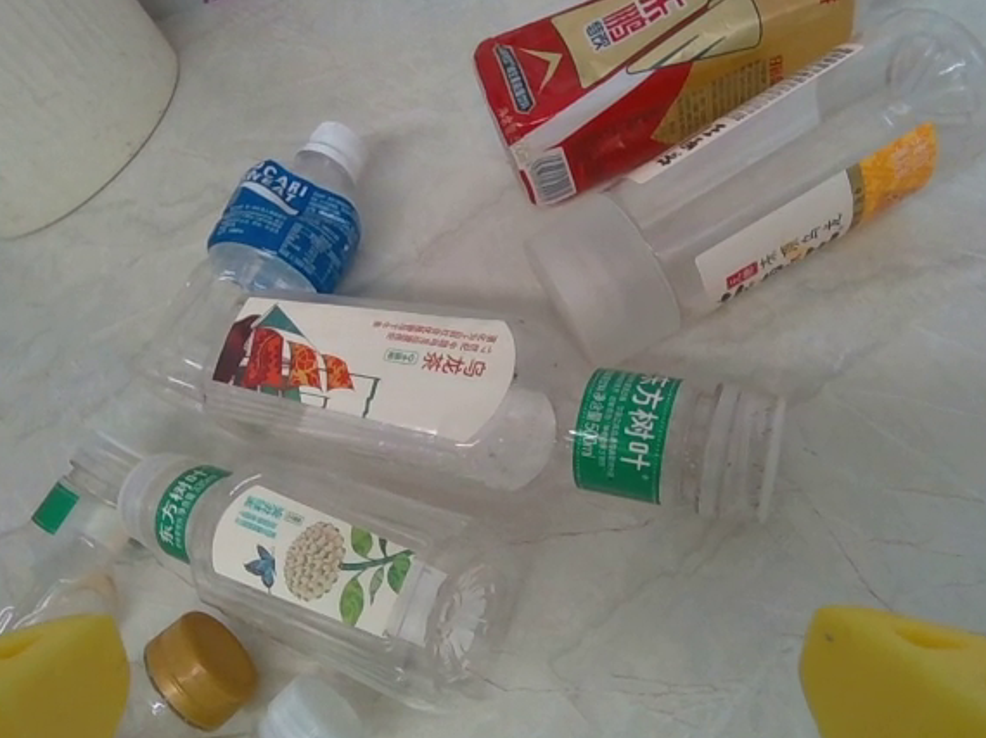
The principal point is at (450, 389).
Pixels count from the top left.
Q1. Along the camera axes (x right, y up, z backward), how far is the flower-labelled bottle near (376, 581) from the camera in each direction? Give signed values in cm.
A1. (-2.2, -5.6, -19.9)

